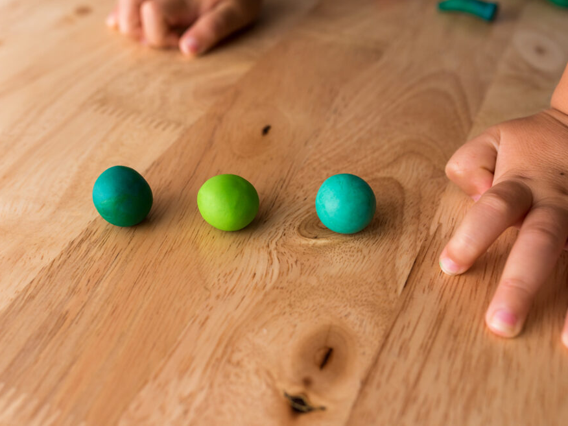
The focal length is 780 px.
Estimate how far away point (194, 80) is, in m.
0.330
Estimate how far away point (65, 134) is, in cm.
29.8
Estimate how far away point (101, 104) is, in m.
0.315
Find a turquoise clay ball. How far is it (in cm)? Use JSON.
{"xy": [345, 203], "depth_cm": 24.0}
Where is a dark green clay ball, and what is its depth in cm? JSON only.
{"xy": [122, 196], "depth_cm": 24.3}
